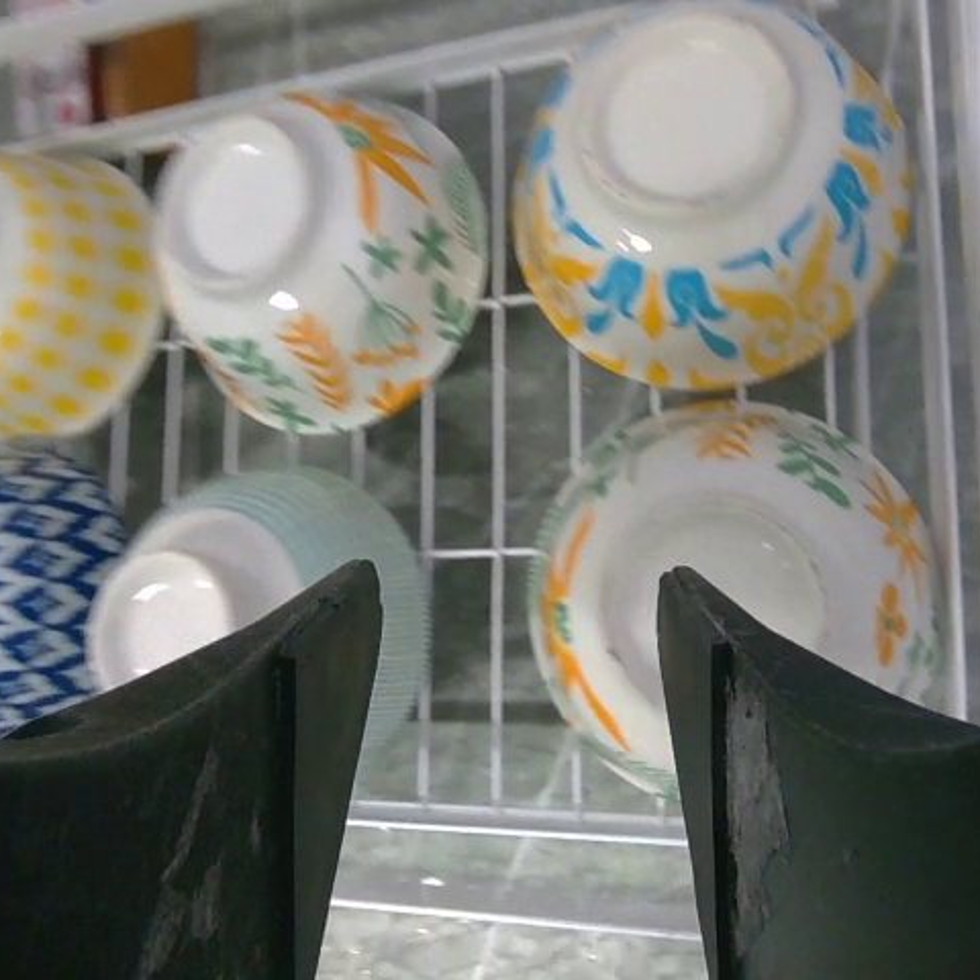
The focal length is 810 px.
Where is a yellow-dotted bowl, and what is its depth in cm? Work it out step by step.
Pixel: (17, 280)
Edges: (20, 156), (20, 435)
Span in pixels = 435 − 156 = 279 px
Physical span ≈ 10.5 cm
Distance = focal length × physical span / span in pixels = 810 × 10.5 / 279 = 30.5 cm
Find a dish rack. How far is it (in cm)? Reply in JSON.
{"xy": [488, 62], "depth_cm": 28.3}
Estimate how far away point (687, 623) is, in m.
0.117
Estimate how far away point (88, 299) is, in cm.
29.3
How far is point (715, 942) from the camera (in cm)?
10.2
